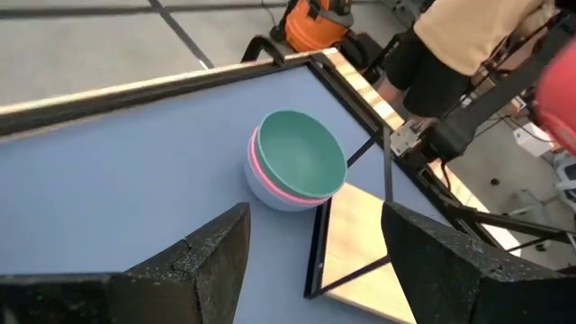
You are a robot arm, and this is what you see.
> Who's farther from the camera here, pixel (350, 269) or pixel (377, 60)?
Pixel (377, 60)
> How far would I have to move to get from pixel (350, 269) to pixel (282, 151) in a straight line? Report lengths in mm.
205 millimetres
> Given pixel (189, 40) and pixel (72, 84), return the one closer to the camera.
Pixel (72, 84)
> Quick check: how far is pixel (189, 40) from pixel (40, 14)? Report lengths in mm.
654 millimetres
